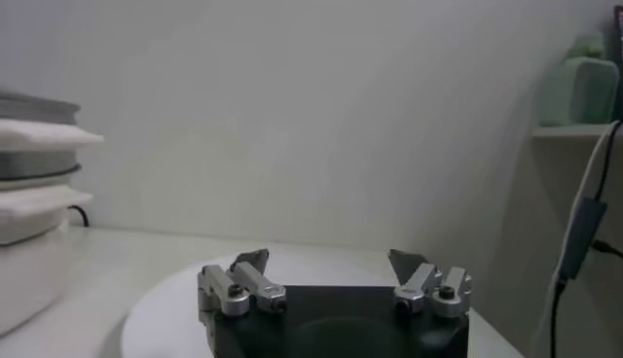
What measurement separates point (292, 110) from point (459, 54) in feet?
1.142

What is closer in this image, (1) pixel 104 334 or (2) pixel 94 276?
(1) pixel 104 334

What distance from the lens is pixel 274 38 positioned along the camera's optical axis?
0.587m

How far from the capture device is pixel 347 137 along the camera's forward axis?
2.071 ft

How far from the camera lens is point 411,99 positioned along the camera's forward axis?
0.631 metres

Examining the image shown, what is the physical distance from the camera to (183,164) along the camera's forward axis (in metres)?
0.609

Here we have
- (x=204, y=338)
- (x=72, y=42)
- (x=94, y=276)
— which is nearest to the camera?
(x=204, y=338)

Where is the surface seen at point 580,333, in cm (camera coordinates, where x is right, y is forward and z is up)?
(63.7, 76.0, -36.7)

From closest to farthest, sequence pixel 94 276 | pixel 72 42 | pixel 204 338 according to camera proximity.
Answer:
1. pixel 204 338
2. pixel 94 276
3. pixel 72 42

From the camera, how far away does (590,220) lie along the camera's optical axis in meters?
0.487

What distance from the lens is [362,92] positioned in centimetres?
61.9

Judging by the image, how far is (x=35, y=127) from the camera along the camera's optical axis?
26.7 cm

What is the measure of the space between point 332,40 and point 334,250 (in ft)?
1.343

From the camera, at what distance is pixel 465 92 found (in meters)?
0.640

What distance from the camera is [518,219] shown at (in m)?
0.704

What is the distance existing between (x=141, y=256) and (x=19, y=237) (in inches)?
8.80

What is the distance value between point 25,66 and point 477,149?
0.877 m

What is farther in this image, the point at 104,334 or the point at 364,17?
the point at 364,17

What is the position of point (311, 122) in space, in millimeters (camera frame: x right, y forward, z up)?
(-8, 619, 113)

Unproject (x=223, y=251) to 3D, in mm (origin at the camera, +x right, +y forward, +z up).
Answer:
(-164, 571, -127)

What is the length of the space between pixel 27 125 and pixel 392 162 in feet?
1.820

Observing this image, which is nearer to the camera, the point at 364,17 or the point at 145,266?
the point at 145,266

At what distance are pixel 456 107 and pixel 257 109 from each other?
397 mm
